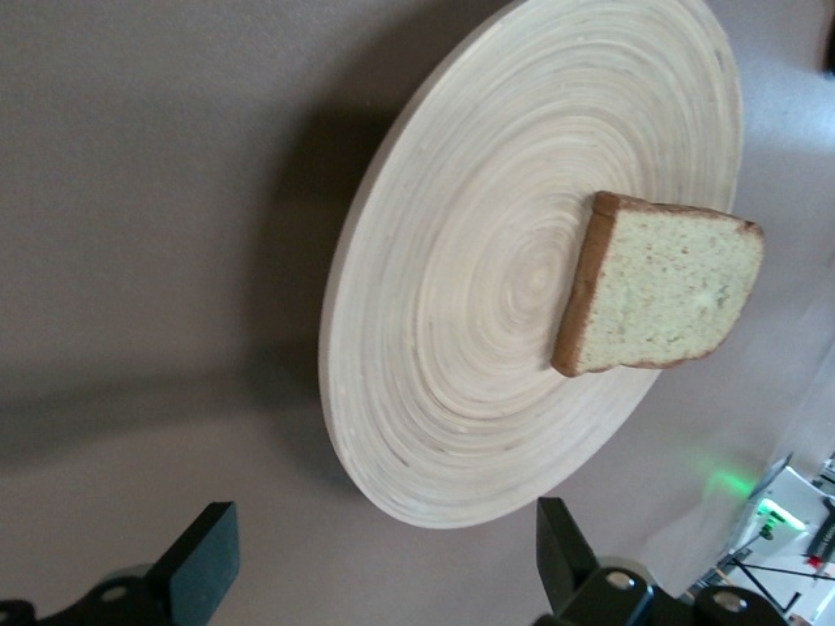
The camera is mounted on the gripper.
* **the bread ahead of fingertips along the gripper's axis:** 16.2cm
* **the bread in-plane end effector correction:** Right 16.5cm and up 7.5cm
